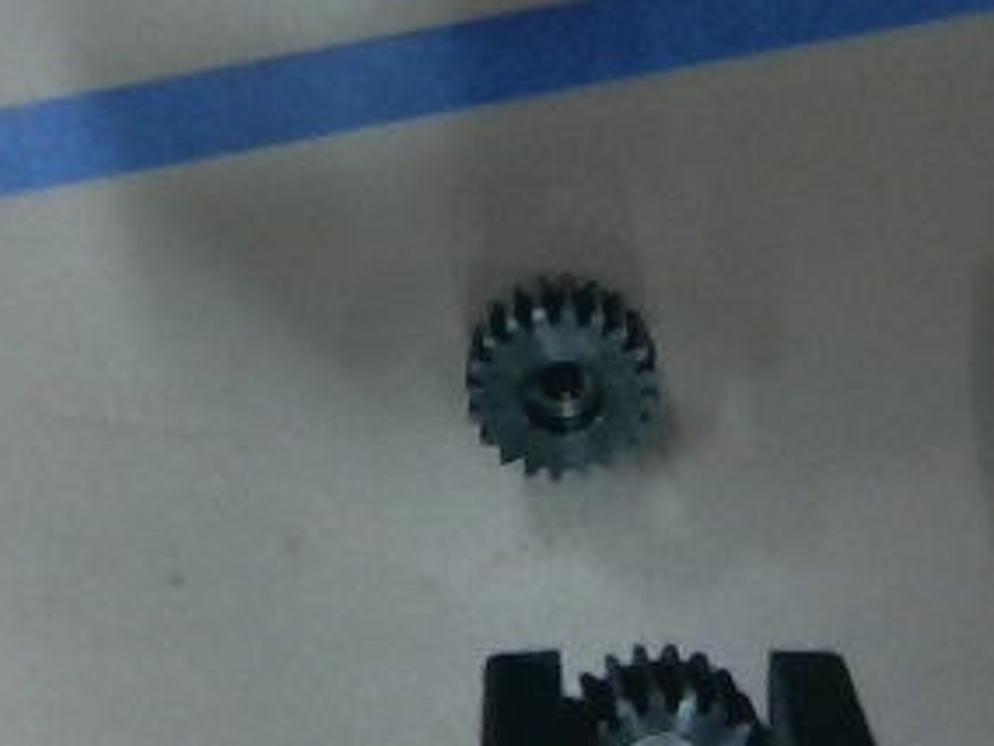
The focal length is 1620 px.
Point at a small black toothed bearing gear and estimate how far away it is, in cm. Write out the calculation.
Pixel: (565, 390)
Edges: (546, 278), (575, 468)
Span in pixels = √((575 − 546)² + (468 − 278)²) = 192 px
Physical span ≈ 2.2 cm
Distance = focal length × physical span / span in pixels = 1620 × 2.2 / 192 = 18.6 cm
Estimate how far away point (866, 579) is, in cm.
19.6
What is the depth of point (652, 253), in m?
0.184
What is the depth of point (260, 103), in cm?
17.8
